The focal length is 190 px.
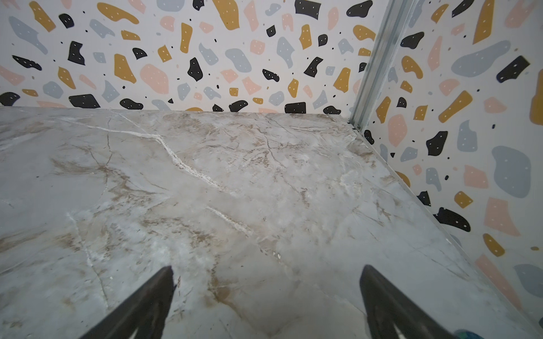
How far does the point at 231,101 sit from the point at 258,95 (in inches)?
2.68

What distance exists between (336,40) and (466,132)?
29.0cm

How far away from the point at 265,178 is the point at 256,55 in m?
0.28

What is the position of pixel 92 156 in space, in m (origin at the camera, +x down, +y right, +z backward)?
(-0.017, -0.276, -0.300)

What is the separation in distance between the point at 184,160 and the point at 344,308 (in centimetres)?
28.0

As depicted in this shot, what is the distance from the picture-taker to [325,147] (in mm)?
372

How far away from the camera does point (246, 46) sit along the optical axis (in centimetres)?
40.6

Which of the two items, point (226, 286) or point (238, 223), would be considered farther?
point (238, 223)

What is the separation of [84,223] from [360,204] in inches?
13.39

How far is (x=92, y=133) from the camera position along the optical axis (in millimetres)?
348

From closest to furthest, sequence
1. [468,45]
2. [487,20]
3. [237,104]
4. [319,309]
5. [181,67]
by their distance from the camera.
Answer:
1. [319,309]
2. [487,20]
3. [468,45]
4. [181,67]
5. [237,104]

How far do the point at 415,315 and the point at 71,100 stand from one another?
645 millimetres

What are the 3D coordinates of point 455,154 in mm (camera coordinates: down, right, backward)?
(-20, 293, -297)

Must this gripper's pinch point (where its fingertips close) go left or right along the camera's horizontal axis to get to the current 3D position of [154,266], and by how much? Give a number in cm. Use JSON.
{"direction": "left", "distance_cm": 10.9}

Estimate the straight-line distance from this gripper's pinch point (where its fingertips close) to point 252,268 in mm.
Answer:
107

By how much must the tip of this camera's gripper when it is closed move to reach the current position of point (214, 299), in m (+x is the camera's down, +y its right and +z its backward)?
(0.059, -0.046, -0.074)

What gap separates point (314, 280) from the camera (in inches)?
7.36

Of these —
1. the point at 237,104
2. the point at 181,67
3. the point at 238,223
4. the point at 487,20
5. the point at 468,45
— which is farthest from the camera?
the point at 237,104

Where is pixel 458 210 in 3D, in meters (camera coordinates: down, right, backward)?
(0.060, 0.292, -0.290)

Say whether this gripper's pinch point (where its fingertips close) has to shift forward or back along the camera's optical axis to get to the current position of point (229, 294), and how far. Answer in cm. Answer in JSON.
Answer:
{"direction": "forward", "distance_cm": 7.8}

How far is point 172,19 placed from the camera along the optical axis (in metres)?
0.37

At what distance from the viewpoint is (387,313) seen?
75mm

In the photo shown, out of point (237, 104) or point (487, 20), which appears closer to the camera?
point (487, 20)

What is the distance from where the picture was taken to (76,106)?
44.0 cm

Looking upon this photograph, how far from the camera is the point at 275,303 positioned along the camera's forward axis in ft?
0.56

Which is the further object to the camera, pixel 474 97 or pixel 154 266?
pixel 474 97

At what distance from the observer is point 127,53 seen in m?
0.39
